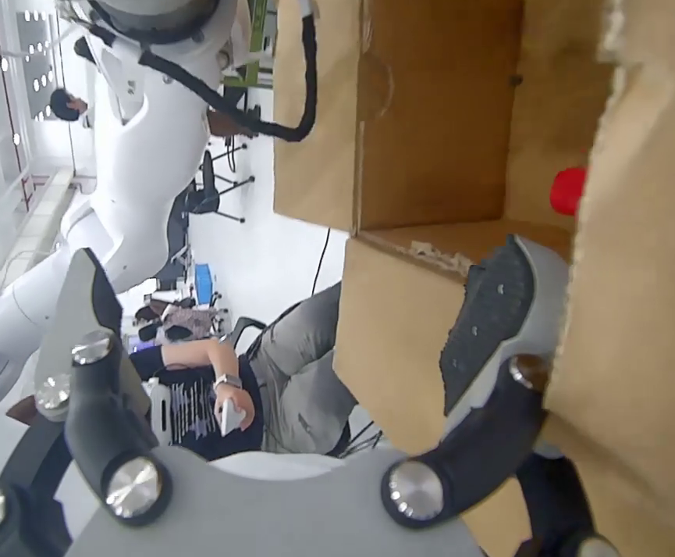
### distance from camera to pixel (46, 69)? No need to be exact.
I'd say 461 centimetres.

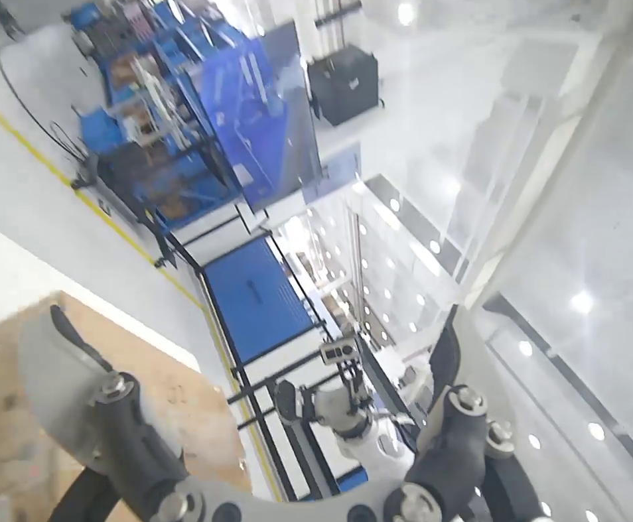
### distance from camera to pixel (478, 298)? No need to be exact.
I'd say 551 centimetres.

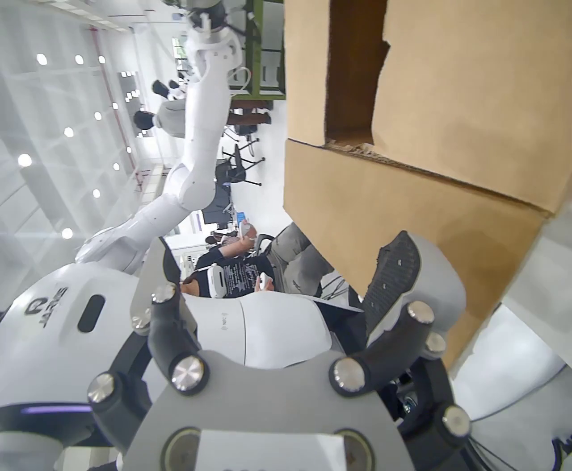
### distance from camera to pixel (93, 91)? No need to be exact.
I'd say 444 centimetres.

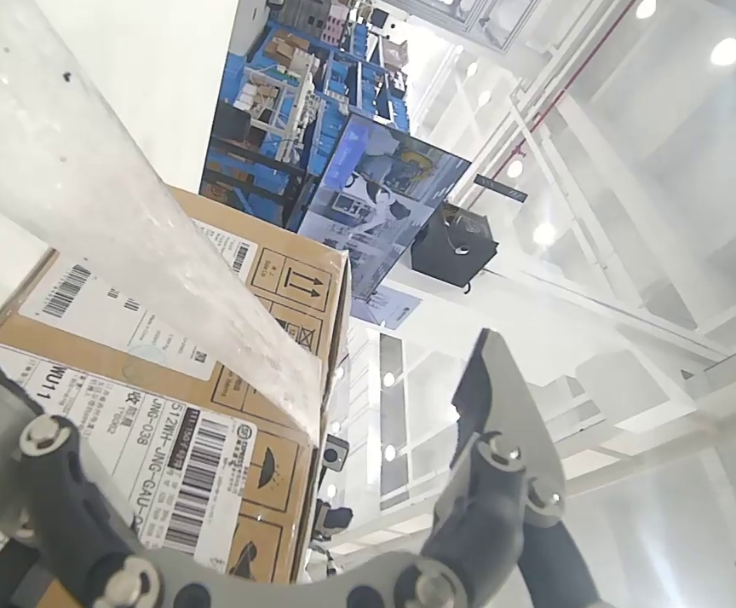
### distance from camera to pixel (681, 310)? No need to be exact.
I'd say 486 centimetres.

